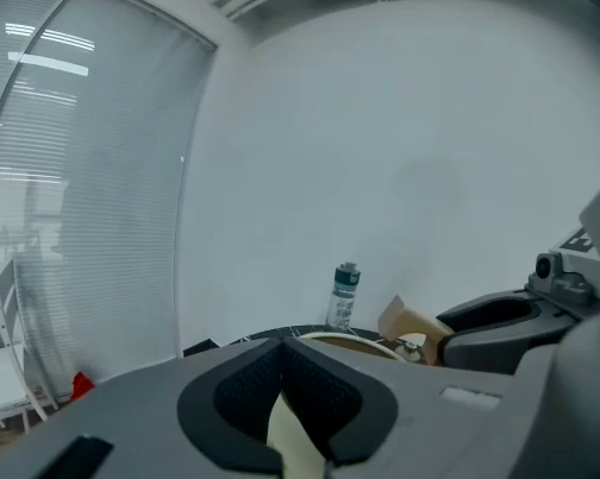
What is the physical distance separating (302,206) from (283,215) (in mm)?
105

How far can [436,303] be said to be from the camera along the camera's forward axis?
62.0 cm

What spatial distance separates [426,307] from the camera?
2.085 feet

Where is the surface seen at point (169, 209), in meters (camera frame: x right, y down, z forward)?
(-0.784, -0.188, 0.921)

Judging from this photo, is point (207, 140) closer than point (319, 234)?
No

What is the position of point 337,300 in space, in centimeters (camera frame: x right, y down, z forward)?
(10.7, 17.0, 48.8)

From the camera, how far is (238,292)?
0.95 metres

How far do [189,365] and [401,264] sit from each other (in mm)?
776

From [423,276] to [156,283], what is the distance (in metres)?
1.40

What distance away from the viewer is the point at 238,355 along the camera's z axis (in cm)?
7.4

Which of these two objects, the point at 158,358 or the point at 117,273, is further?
the point at 158,358

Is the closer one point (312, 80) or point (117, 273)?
point (117, 273)

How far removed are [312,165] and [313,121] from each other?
24.5 centimetres

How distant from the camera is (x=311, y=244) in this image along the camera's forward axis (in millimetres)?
817

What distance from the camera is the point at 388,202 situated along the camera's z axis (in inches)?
27.71

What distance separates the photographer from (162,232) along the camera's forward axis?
0.90m

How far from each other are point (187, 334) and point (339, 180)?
1.42m

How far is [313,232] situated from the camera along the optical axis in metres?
0.81

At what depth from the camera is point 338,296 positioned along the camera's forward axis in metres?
0.49

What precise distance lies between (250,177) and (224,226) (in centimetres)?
31.8

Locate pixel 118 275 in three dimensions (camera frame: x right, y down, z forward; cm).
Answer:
(-97.7, 18.8, 68.5)
